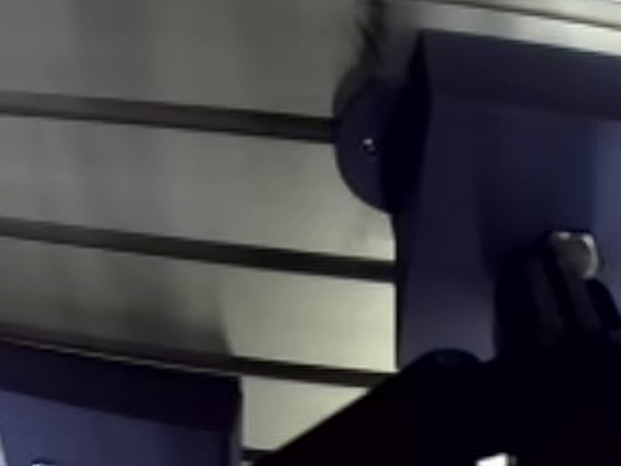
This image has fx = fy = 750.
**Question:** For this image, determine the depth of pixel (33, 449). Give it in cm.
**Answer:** 31.7 centimetres.

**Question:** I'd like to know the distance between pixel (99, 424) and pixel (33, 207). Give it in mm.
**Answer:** 101 millimetres.

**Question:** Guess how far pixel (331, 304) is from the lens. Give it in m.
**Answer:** 0.269 metres.

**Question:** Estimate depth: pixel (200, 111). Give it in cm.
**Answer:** 24.5 centimetres.

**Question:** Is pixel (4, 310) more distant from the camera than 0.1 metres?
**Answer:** Yes.

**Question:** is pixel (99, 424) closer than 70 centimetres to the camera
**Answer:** Yes.

